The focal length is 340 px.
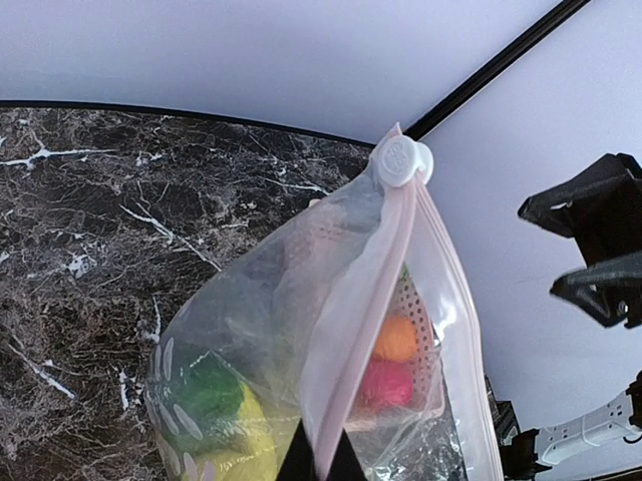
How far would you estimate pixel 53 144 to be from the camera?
1.136 ft

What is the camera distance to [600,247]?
0.167m

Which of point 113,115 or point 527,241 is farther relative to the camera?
point 527,241

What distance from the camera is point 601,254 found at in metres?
0.166

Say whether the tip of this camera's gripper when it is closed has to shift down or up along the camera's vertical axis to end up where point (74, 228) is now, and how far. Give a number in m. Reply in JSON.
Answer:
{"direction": "up", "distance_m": 0.069}

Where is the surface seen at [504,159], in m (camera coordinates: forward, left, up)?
(0.694, -0.442, 0.189)

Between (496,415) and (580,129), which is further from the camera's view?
(496,415)

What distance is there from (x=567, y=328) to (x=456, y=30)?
662 mm

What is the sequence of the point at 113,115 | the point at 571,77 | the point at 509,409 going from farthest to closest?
the point at 509,409
the point at 571,77
the point at 113,115

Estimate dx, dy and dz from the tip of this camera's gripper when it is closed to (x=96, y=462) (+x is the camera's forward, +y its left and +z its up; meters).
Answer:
(0.143, 0.207, -0.156)

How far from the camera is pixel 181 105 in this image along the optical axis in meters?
0.516

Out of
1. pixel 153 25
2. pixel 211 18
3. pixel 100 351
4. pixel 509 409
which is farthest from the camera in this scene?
pixel 509 409

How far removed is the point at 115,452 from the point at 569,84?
0.975 metres

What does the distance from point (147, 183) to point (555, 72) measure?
0.830 m

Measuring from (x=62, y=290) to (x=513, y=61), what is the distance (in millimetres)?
939

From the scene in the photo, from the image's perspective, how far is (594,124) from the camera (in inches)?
20.54

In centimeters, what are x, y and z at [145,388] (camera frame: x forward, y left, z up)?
(30.2, 17.0, -15.0)

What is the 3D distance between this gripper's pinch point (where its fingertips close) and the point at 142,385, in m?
0.289

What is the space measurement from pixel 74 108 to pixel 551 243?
0.907 metres

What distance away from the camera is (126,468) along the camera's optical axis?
0.249 m

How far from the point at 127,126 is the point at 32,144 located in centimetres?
14.4

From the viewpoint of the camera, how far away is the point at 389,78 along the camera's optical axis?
64.0 cm

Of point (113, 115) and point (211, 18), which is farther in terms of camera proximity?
point (113, 115)

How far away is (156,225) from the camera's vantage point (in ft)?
1.298

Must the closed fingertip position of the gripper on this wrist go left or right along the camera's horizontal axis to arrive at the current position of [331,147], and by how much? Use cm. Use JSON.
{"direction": "right", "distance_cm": 3.8}

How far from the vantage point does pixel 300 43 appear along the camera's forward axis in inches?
19.33

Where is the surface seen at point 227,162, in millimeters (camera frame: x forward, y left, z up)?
(512, 131, 122)
